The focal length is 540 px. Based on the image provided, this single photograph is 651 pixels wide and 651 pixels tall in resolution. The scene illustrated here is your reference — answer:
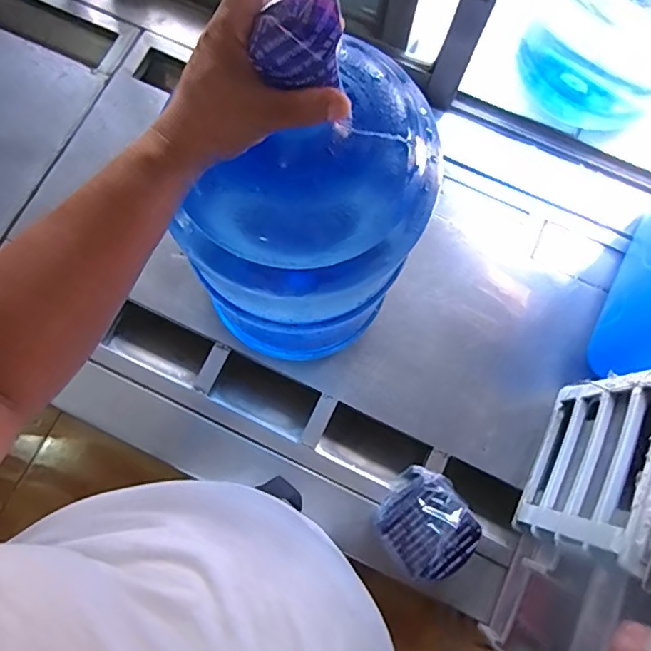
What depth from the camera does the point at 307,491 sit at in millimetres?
764

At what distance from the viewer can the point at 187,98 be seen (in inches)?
13.23

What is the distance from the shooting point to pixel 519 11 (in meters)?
0.871

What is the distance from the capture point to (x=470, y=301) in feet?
2.710

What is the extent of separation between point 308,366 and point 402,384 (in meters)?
0.140

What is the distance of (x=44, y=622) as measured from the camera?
219mm

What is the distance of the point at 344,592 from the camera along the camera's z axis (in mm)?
391

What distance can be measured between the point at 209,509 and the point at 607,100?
3.013ft

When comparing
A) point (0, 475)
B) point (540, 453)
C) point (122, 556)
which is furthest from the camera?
point (0, 475)

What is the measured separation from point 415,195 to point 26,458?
4.200ft

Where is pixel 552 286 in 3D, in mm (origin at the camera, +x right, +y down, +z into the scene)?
(352, -61, 838)

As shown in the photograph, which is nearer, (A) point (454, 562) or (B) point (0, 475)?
(A) point (454, 562)

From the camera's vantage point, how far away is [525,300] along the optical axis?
829mm

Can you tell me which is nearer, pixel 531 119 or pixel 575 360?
pixel 575 360

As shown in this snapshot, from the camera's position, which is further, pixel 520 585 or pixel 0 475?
pixel 0 475

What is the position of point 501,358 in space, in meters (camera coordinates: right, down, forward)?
(0.261, 0.049, 0.800)

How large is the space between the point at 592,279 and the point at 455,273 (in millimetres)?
213

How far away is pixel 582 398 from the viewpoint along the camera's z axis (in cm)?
72.1

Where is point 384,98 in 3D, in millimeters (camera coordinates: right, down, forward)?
(49, -188, 445)

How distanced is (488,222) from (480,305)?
5.58 inches

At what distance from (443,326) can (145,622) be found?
2.050ft

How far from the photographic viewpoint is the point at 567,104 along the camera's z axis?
36.40 inches

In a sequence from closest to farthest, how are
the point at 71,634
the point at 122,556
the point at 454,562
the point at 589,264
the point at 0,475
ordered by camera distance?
the point at 71,634
the point at 122,556
the point at 454,562
the point at 589,264
the point at 0,475
